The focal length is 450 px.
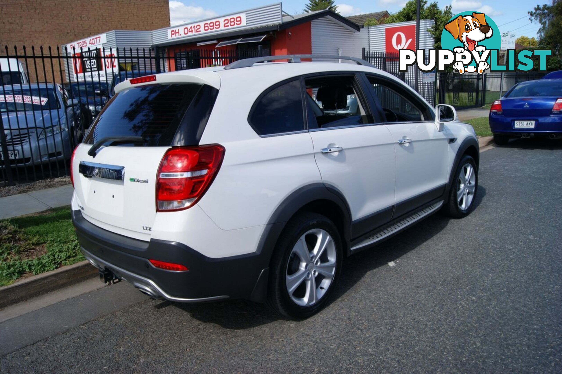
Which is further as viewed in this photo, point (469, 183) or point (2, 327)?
point (469, 183)

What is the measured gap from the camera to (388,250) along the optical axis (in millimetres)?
4617

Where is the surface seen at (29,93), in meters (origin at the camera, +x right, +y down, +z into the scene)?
(-4.86, -1.80, 8.68)

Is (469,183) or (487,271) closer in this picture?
(487,271)

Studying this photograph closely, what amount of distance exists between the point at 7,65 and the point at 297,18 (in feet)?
39.5

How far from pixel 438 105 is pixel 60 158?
6624mm

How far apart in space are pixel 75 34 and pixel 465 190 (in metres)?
33.0

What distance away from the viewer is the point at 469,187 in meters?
5.61

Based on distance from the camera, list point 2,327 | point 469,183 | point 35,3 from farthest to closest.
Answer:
point 35,3 > point 469,183 > point 2,327

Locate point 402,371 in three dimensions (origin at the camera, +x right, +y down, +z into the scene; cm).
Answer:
(72, 110, 267)

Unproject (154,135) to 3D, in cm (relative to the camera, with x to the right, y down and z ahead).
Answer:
(-80, -33, 284)

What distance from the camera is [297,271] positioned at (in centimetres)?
320

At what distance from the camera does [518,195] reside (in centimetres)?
659

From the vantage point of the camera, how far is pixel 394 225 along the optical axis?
4.18 m

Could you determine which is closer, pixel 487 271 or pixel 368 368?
pixel 368 368

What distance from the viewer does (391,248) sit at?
15.4 feet

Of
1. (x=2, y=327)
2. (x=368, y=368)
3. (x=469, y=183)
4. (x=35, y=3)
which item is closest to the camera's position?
(x=368, y=368)

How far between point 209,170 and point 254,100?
25.5 inches

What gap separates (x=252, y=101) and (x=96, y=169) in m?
1.17

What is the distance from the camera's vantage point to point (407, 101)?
4676 millimetres

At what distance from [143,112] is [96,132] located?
0.60 meters

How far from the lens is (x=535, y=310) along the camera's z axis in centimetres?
331

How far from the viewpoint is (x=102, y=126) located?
3.38 m
